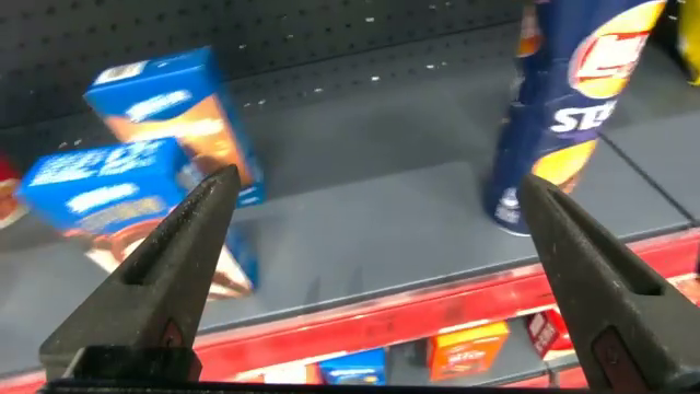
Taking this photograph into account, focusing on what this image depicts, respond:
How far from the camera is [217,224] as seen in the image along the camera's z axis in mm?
105

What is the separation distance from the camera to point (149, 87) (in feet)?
0.884

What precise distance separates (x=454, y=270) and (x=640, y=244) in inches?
6.26

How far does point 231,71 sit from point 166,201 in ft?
0.914

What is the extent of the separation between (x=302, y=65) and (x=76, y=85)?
10.32 inches

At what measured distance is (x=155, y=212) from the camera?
21.7 centimetres

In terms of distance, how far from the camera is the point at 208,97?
0.283 m

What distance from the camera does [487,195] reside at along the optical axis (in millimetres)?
331

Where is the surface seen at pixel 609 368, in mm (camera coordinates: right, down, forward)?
(59, 37, 82)

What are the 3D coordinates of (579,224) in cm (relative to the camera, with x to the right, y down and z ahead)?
(6.4, 0.6, 10.1)

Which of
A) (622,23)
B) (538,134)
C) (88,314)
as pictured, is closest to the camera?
(88,314)

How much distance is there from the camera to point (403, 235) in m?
0.331

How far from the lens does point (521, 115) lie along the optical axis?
0.245m

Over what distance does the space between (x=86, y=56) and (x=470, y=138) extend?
17.08 inches

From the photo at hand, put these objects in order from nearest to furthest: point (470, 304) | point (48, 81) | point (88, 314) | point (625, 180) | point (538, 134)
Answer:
point (88, 314)
point (538, 134)
point (470, 304)
point (625, 180)
point (48, 81)

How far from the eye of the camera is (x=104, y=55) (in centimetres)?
39.9

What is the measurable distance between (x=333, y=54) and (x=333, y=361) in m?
0.434

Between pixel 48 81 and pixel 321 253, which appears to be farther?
pixel 48 81

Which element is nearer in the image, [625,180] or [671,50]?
[625,180]

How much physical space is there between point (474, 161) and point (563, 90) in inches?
6.77

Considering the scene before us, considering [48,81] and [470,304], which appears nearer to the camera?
[470,304]

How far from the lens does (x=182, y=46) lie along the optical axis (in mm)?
407

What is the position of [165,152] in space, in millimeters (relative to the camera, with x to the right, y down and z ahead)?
(-103, -29, 203)
